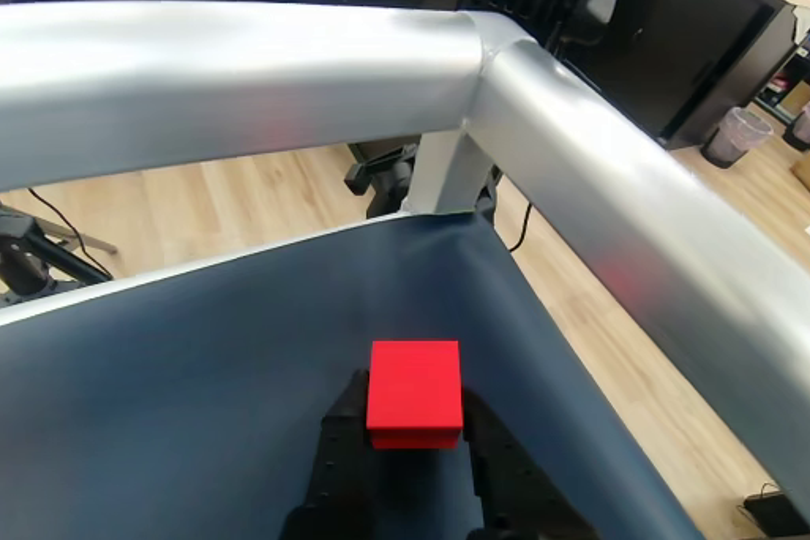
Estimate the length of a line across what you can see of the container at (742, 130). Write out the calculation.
Physical span ≈ 22.3 cm
Opposite edges: (720, 124), (747, 151)
Span in the image = √((747 - 720)² + (151 - 124)²) = 38 px
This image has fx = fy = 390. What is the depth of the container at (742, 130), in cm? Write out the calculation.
Depth = focal length · physical span / span in the image = 390 · 22.3 / 38 = 228.9 cm
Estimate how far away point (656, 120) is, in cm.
233.4
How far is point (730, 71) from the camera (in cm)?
199.2
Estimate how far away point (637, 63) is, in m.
2.353
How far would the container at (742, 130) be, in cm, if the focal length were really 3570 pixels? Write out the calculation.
Depth = focal length · physical span / span in the image = 3570 · 22.3 / 38 = 2095.0 cm
